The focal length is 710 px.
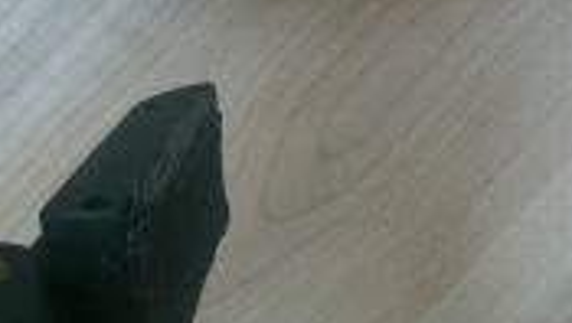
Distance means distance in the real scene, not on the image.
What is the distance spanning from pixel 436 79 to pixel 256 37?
1.79 inches

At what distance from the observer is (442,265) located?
176 mm

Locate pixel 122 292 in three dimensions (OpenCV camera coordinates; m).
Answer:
(-0.017, 0.014, 0.080)

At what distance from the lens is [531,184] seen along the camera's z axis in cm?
17.1

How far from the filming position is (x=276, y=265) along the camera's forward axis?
18.2 cm

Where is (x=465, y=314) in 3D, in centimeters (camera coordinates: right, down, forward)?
(4.6, 3.9, 17.7)

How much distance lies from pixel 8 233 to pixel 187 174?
110mm

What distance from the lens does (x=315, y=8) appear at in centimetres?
17.4

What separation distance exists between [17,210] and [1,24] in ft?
0.15

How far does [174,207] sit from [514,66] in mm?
107

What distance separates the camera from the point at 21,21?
185 mm

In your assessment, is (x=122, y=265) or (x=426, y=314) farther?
(x=426, y=314)

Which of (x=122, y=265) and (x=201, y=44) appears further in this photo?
(x=201, y=44)

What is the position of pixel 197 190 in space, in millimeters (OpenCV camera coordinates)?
(-12, 4, 103)

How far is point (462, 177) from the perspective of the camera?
17.3cm

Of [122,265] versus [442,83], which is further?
[442,83]

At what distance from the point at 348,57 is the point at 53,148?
0.08 meters

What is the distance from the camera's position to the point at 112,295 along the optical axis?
8.0cm

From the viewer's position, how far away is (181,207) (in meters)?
0.10

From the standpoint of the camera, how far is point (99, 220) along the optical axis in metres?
0.08

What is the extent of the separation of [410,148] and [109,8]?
0.269 feet
